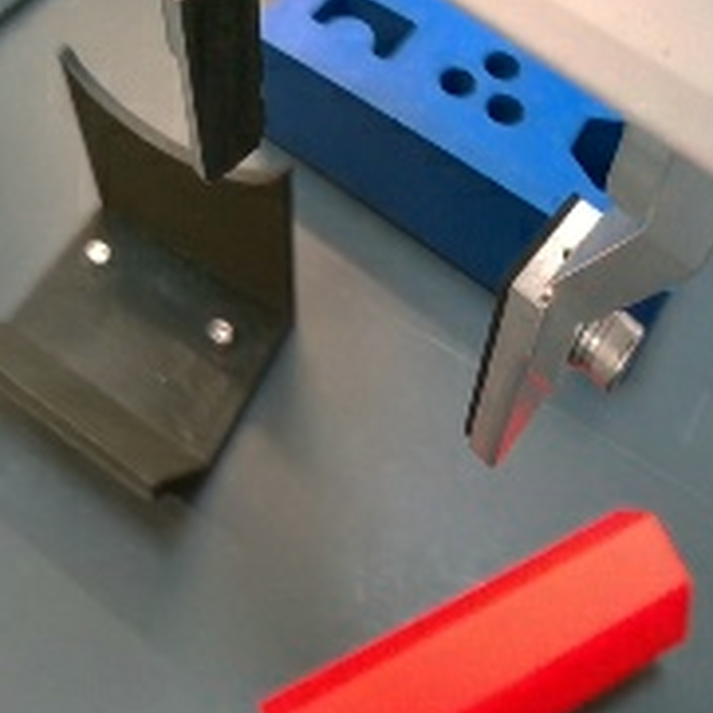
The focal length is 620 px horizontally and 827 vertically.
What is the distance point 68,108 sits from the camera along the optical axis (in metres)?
0.368

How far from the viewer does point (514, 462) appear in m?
0.275

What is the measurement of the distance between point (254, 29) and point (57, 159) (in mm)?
243

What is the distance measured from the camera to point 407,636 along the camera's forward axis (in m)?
0.206

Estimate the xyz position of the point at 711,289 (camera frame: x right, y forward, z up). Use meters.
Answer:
(0.183, 0.328, 0.026)

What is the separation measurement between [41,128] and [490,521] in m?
0.306

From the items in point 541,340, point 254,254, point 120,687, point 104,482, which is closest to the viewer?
point 541,340

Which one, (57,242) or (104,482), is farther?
(57,242)

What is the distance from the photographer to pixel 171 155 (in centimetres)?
27.0

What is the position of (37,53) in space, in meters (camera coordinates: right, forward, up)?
(-0.207, 0.390, 0.148)

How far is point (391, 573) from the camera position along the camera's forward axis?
0.250 m

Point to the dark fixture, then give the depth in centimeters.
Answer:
(120, 317), 29.1 centimeters

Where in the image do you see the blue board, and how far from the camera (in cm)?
(439, 120), 29.9 cm

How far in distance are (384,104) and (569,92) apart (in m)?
0.093

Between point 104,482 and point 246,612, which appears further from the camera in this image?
point 104,482

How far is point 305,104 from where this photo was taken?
0.330 metres

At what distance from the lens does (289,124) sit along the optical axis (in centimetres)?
34.6

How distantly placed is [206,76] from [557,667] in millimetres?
173

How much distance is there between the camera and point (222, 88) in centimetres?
15.8
